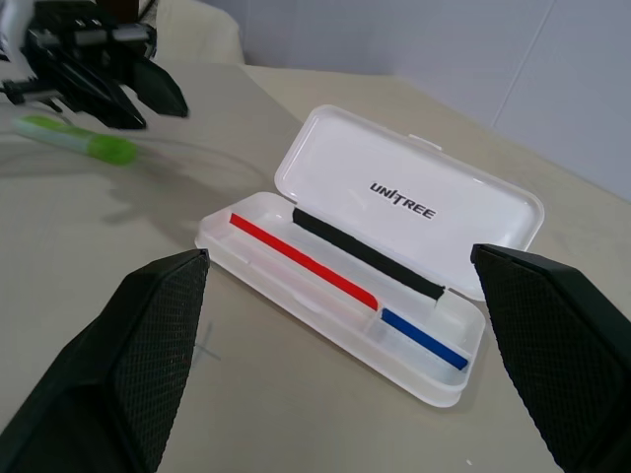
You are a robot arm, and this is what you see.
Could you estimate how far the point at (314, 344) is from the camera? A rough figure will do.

Its depth is about 0.24 m.

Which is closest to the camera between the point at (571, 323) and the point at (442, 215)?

The point at (571, 323) is nearer.

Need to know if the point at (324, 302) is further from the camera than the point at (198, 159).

no

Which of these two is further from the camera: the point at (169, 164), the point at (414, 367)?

The point at (169, 164) is the more distant one.

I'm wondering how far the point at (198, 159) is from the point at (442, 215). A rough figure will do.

It comes to 0.25 m.

